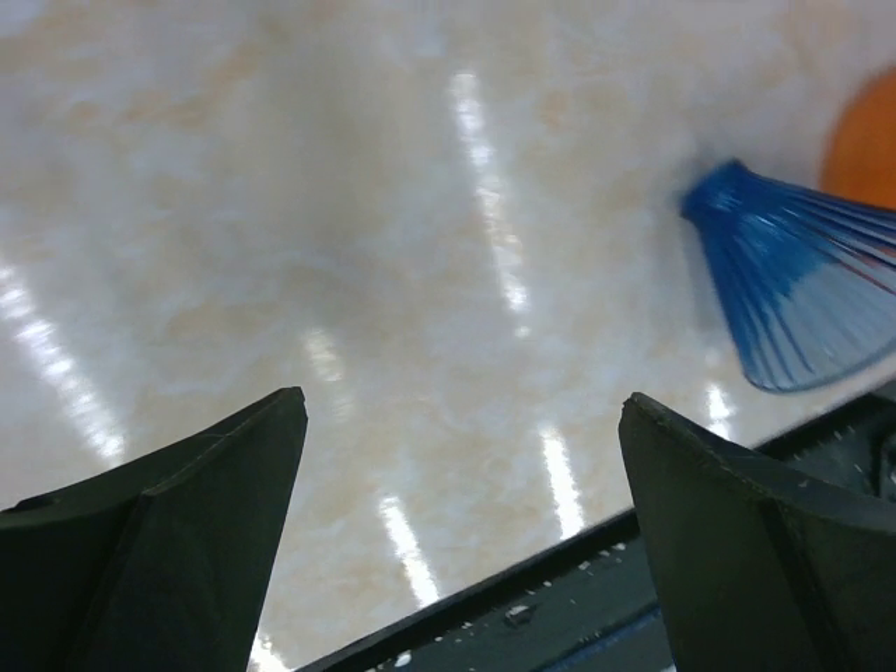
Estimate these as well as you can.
In which lateral direction, left or right, does the wooden disc at (860, 161) sit relative to the gripper?
(1) right (2) left
Answer:
1
What is the projected distance from the fingertips to the wooden disc at (860, 161) along the approach direction?
(1) 462 millimetres (2) 261 millimetres (3) 148 millimetres (4) 815 millimetres
Answer:
3
